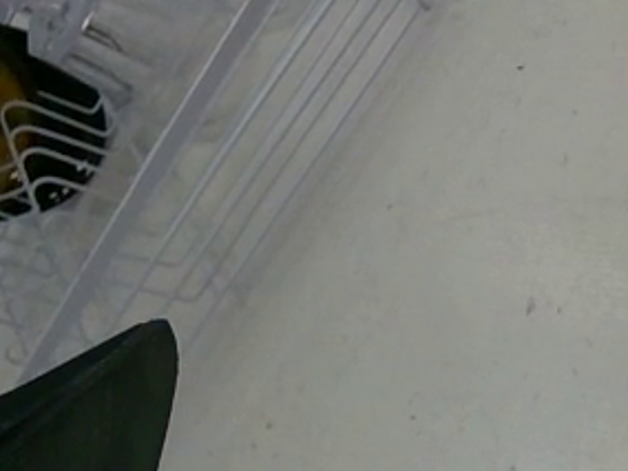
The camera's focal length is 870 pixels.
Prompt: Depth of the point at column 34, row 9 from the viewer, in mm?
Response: Roughly 530 millimetres from the viewpoint.

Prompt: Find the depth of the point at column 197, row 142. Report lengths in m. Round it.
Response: 0.57 metres or so.

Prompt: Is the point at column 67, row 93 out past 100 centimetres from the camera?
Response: No.

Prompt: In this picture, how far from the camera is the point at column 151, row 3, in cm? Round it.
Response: Close to 51 centimetres.

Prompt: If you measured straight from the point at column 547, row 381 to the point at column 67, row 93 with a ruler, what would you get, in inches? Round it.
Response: It's about 15 inches.

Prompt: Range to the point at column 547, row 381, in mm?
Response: The depth is 349 millimetres.

